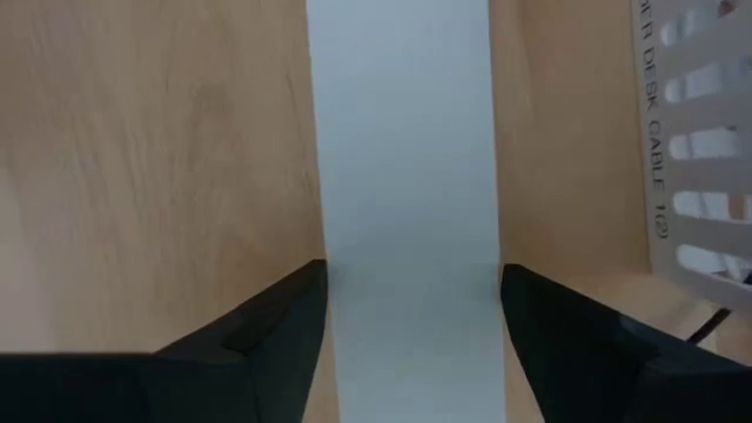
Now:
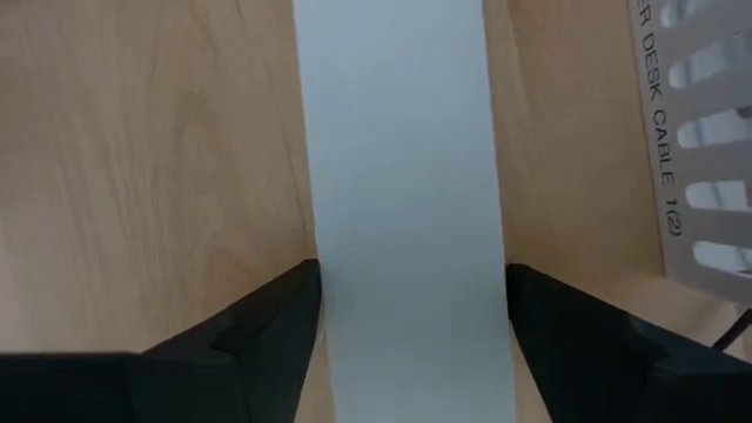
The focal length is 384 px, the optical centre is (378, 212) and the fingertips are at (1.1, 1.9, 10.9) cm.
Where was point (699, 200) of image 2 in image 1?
[685, 208]
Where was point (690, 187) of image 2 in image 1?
[678, 195]
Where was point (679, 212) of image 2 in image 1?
[666, 217]
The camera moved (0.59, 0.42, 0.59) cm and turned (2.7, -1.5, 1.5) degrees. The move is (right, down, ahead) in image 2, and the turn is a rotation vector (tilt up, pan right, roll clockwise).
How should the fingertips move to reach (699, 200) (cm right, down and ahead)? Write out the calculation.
Match in image 1: (685, 208)
Lens distortion: small
Without the rotation = (685, 208) rotated by (-2.7, 1.5, -1.5) degrees = (702, 218)
Parallax in y = 218 - 200 = 18 px
Pixels from centre = 218 - 212 = 6 px
Depth = (focal length * move down - pixels from centre * move ahead) / parallax = (384 * 0.42 - 6 * 0.59) / 18 = (161.28 - 3.54) / 18 = 157.74 / 18 = 8.8 cm
Right of the camera = (x - centre x) * depth / focal length = (699 - 378) * 8.8 / 384 = 7.4 cm
Down from the camera = (y - centre y) * depth / focal length = (200 - 212) * 8.8 / 384 = -0.3 cm
Offset = (right, down, depth) - fingertips = (7.4, -0.3, 8.8) - (1.1, 1.9, 10.9) = (6.3, -2.2, -2.1) cm
Between the fingers? no
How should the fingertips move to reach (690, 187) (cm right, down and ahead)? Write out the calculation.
Match in image 1: (678, 195)
Lens distortion: small
Without the rotation = (678, 195) rotated by (-2.7, 1.5, -1.5) degrees = (694, 205)
Parallax in y = 205 - 187 = 18 px
Pixels from centre = 205 - 212 = -7 px
Depth = (focal length * move down - pixels from centre * move ahead) / parallax = (384 * 0.42 - (-7) * 0.59) / 18 = (161.28 - (-4.13)) / 18 = 165.41 / 18 = 9.2 cm
Right of the camera = (x - centre x) * depth / focal length = (690 - 378) * 9.2 / 384 = 7.5 cm
Down from the camera = (y - centre y) * depth / focal length = (187 - 212) * 9.2 / 384 = -0.6 cm
Offset = (right, down, depth) - fingertips = (7.5, -0.6, 9.2) - (1.1, 1.9, 10.9) = (6.4, -2.5, -1.7) cm
Between the fingers? no
